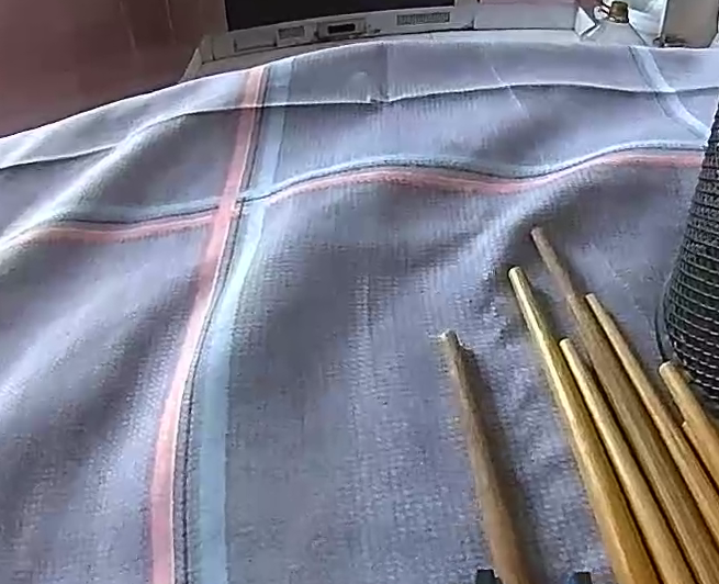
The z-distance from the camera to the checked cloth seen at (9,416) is 6.4 in.
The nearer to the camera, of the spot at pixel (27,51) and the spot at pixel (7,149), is the spot at pixel (7,149).
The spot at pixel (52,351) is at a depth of 7.1 in.
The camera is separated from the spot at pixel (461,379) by 6.2 in.
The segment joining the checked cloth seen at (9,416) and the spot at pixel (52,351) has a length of 0.9 in.
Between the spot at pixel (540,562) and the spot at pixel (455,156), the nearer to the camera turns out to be the spot at pixel (540,562).
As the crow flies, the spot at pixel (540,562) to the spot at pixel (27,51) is 44.8 in.
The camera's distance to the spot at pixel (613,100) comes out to 10.0 in.
